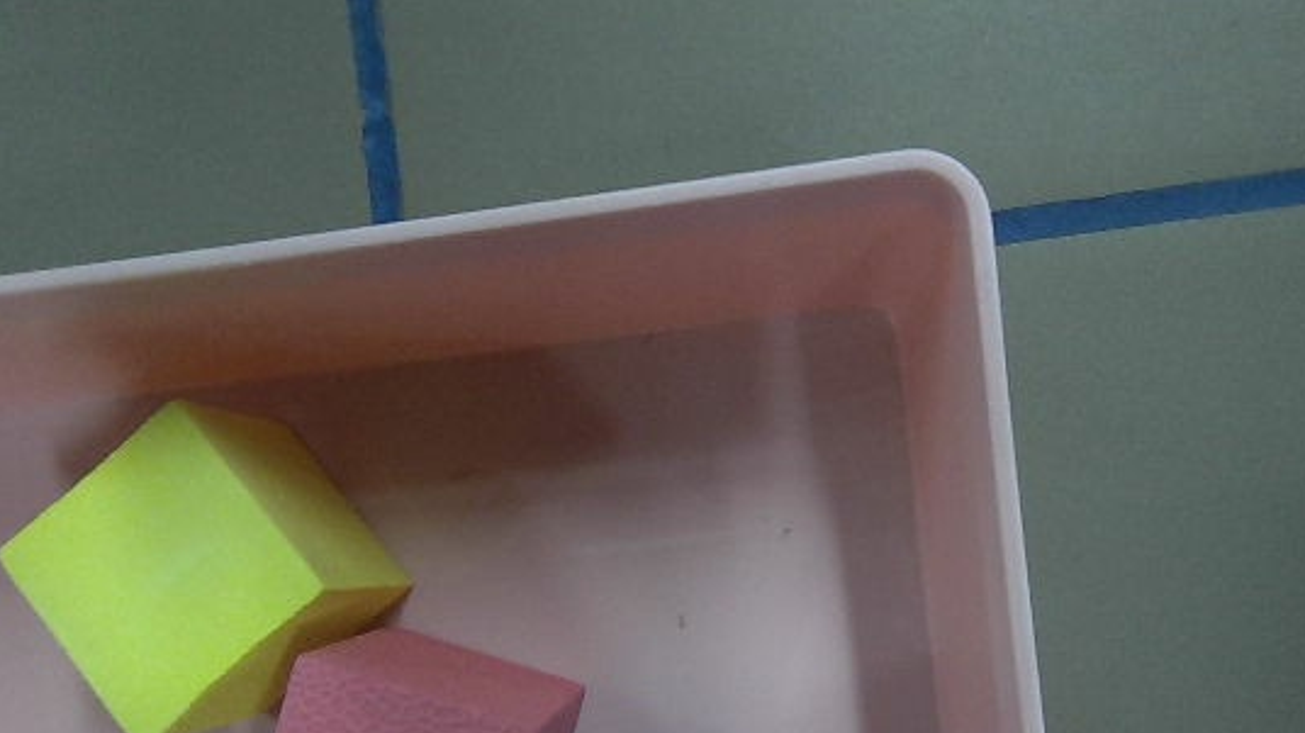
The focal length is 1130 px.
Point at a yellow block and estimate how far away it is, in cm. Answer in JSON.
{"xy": [205, 558], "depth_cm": 27.8}
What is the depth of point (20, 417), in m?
0.347
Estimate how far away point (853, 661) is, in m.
0.320
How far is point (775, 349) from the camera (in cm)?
32.5
